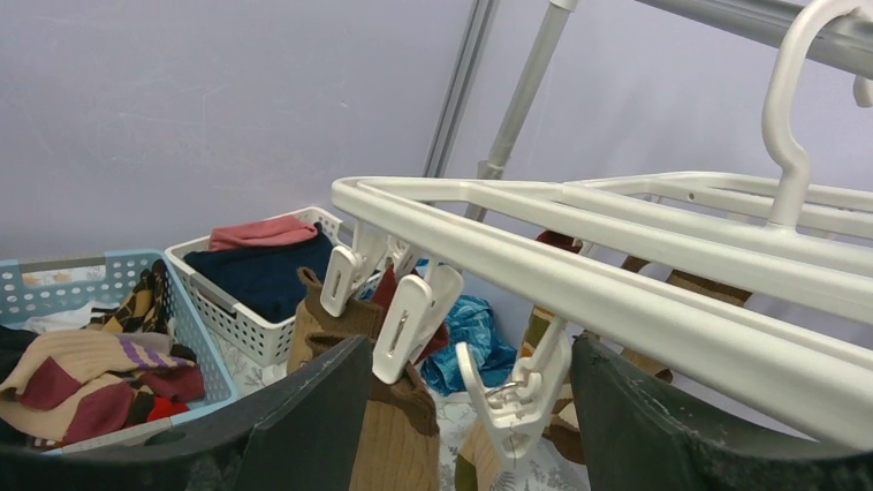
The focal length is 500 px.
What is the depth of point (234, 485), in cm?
6.6
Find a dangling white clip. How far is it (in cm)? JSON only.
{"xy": [424, 299], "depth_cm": 18.5}
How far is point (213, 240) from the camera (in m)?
0.712
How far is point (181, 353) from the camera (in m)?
0.584
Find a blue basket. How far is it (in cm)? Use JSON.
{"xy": [16, 299], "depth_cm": 57.9}
